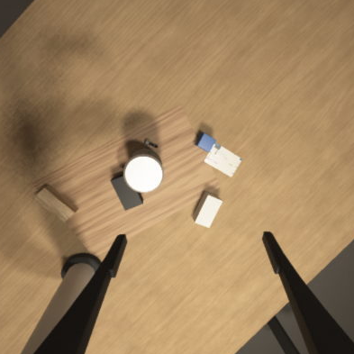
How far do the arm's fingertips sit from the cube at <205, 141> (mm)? 374 millimetres
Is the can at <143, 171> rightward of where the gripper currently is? No
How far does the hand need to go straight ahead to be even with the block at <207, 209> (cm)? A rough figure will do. 32 centimetres
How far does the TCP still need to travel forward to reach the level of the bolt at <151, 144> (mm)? 363 millimetres
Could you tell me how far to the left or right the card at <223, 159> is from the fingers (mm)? 73 millimetres right
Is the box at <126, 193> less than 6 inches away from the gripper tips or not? No
